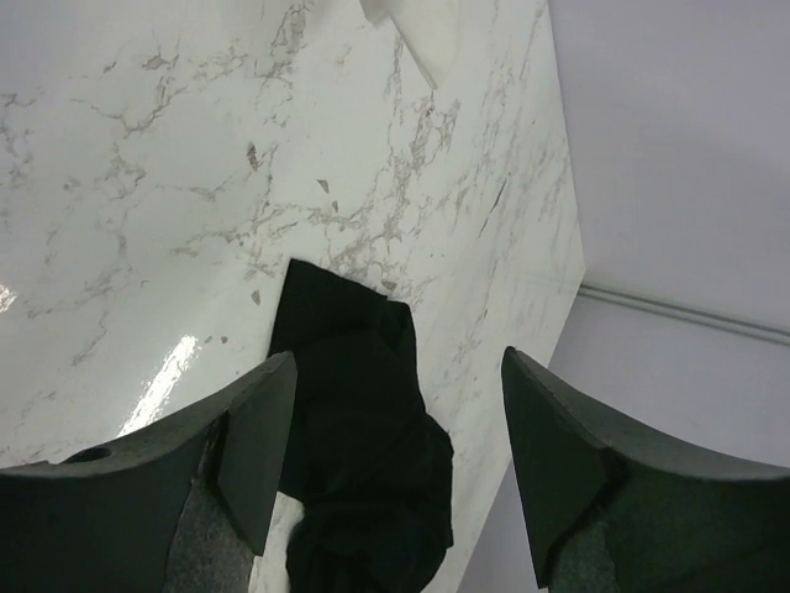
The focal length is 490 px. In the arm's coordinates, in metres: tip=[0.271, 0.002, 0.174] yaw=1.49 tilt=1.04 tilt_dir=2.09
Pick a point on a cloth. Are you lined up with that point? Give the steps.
Cloth: at (368, 457)
Spot straight below the gripper: (127, 268)
Error right in the image ≈ 0.160 m
Error up in the image ≈ -0.216 m
Image right, in the arm's axes = (cos(yaw), sin(yaw)) = (cos(1.49), sin(1.49)) = (0.081, 0.997)
Image up, in the arm's axes = (-sin(yaw), cos(yaw)) = (-0.997, 0.081)
Move = error right · image right + error up · image up = 0.160 · (0.081, 0.997) + (-0.216) · (-0.997, 0.081) = (0.228, 0.142) m
New position = tip + move = (0.271, 0.002) + (0.228, 0.142) = (0.499, 0.144) m
Length of the move = √(0.228² + 0.142²) = 0.269 m
Lined up (within 0.02 m)? 0.269 ≥ 0.02, so no
